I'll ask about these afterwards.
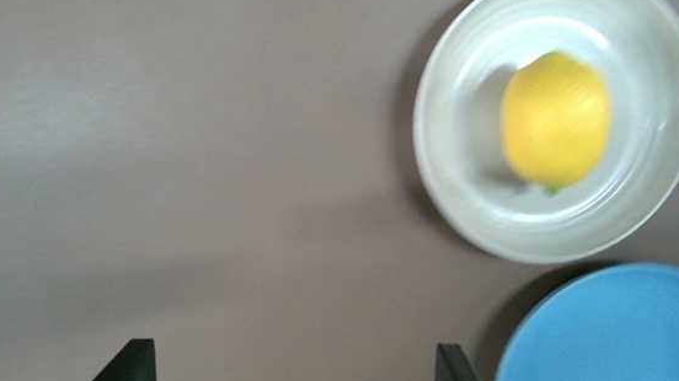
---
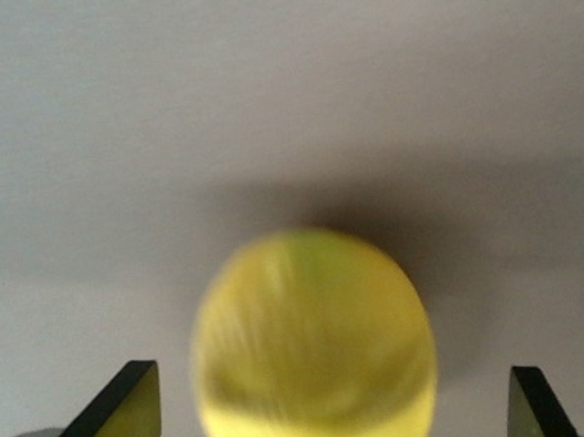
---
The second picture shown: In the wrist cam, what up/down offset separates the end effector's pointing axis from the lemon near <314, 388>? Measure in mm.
Up 17 mm.
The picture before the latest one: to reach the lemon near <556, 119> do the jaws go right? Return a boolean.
True
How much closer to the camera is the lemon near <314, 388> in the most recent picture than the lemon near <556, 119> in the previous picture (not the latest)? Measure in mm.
149 mm.
